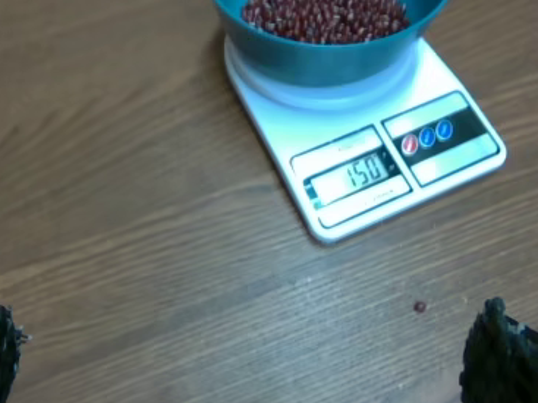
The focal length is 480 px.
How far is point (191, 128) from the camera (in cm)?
37.1
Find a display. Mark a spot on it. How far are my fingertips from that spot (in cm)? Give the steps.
Where the fingertips would meet: pixel (244, 334), depth ≈ 9.5 cm
Display: pixel (362, 172), depth ≈ 32.8 cm
Forward = object depth − fingertip depth = 32.8 − 9.5 = 23.3 cm
Right of the fingertips ≈ 7.9 cm
Down from the fingertips ≈ -2.9 cm
Distance = √(forward² + right² + down²) = √(23.3² + 7.9² + (-2.9)²) = 24.8 cm
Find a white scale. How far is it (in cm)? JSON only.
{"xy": [380, 141], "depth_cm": 33.5}
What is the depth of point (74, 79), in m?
0.402
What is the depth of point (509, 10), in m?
0.419
